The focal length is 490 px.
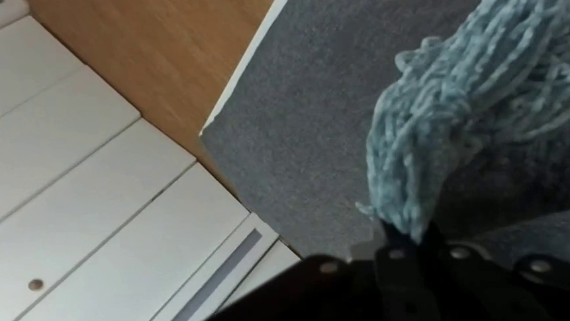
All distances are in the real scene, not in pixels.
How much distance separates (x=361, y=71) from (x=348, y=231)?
44.5 centimetres

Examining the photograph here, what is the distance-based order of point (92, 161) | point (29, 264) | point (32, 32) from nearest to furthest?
point (29, 264) → point (92, 161) → point (32, 32)

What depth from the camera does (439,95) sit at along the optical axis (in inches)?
5.59

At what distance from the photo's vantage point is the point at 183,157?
2449mm

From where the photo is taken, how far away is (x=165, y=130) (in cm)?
245.3

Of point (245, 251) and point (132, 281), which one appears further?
point (245, 251)

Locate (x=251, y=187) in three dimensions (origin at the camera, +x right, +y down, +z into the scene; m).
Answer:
(-0.087, 0.073, 1.304)

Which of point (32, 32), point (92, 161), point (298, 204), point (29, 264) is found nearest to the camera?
point (298, 204)

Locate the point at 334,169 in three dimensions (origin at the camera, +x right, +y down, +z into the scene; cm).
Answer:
(10.9, 2.1, 105.2)

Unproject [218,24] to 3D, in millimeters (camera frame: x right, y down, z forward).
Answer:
(-230, -474, 1727)

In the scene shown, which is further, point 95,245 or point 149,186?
point 149,186

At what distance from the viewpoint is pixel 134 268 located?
2112mm

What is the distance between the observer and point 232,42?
174.3 centimetres

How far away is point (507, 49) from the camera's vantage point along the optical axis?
5.54 inches

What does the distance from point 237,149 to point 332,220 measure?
30.0 cm

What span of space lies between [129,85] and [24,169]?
1.948 ft

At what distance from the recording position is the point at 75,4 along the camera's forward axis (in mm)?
2219

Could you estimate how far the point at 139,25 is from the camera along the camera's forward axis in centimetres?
202.6

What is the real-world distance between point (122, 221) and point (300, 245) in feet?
3.797

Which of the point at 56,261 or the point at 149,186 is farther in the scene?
the point at 149,186

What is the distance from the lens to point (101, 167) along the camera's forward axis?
2.289 m

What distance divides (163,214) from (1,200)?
2.118 ft

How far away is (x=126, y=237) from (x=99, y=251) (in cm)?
12.2
